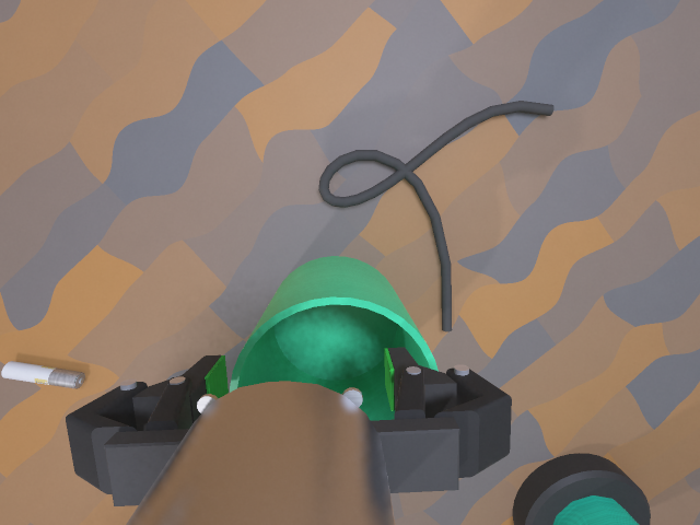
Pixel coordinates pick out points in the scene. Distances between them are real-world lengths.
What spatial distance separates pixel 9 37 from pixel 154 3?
83 mm

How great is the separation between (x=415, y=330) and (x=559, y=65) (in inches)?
7.41

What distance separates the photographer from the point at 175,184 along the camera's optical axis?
22.6 centimetres

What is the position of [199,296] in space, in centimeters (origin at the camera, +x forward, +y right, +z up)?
(23.9, -9.5, -2.2)

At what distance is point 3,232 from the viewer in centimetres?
22.7

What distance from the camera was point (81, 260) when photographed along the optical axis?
23.2 cm

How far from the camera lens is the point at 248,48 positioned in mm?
213

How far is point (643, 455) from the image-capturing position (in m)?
0.273

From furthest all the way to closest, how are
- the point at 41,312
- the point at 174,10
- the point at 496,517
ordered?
the point at 496,517, the point at 41,312, the point at 174,10

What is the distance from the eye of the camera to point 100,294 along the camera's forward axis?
23.6cm

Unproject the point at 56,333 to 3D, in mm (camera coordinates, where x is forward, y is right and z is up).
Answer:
(239, -187, -45)

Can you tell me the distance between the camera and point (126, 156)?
0.222m

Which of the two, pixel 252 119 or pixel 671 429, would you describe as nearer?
pixel 252 119

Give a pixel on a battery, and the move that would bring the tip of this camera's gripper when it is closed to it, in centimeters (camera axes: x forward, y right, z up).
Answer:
[43, 374], offset (8.9, -17.4, -2.8)

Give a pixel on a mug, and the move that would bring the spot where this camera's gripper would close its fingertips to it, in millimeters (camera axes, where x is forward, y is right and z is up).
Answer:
[331, 333], offset (98, 5, -4)

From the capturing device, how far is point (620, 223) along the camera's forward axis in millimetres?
241

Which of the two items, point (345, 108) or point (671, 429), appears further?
point (671, 429)

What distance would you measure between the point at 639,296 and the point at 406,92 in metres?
0.203

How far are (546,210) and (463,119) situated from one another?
0.255 feet
